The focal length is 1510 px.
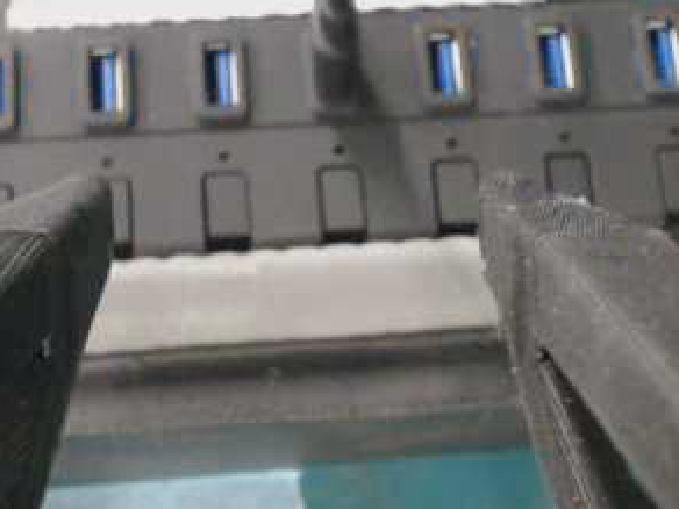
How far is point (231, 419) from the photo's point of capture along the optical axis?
267 millimetres

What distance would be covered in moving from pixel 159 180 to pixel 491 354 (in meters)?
0.067

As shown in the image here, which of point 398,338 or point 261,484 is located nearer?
point 398,338

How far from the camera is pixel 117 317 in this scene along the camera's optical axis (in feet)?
0.855

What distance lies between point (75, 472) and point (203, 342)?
5.1 centimetres

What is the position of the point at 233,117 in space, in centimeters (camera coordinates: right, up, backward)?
(-1.9, 2.5, -27.1)

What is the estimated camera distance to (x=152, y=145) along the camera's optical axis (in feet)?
0.887

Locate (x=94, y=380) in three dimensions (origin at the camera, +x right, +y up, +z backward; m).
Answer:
(-0.043, -0.022, -0.265)

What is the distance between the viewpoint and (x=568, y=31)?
0.926ft

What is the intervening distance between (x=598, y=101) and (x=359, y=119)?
1.76 inches

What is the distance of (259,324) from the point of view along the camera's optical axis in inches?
10.31

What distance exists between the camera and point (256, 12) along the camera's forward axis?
28.2cm

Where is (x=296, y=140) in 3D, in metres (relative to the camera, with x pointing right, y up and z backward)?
(-0.008, 0.021, -0.273)

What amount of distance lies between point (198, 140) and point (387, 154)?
0.034m

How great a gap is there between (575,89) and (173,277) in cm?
8.1

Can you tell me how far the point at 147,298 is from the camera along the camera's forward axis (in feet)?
0.860

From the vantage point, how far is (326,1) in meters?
0.246

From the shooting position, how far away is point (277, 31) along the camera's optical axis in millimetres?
279

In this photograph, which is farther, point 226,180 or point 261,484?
point 261,484

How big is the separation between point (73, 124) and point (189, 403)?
0.178 feet
